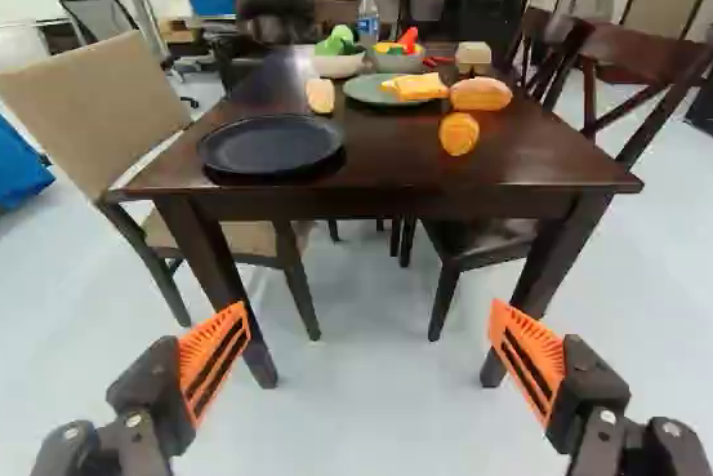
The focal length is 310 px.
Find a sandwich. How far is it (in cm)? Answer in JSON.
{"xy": [415, 87], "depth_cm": 70.9}
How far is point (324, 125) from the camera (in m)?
0.592
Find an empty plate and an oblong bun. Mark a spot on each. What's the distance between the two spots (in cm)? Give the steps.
Empty plate: pixel (273, 146), depth: about 54.4 cm
Oblong bun: pixel (482, 94), depth: about 66.9 cm
Offset in the image plane: about 44.3 cm
Depth offset = 66.9 - 54.4 = 12.5 cm
Total distance = sqrt(offset in the image plane^2 + depth offset^2) = sqrt(44.3^2 + 12.5^2) = 46.0 cm
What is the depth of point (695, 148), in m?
2.152
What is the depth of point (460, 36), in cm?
316.8
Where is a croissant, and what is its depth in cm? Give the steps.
Location: (459, 133)
Opposite edges: (439, 134), (478, 134)
Size in pixels = 478 - 439 = 39 px
Actual size: about 6.7 cm
Distance = focal length * actual size / size in pixels = 310 * 6.7 / 39 = 53.3 cm
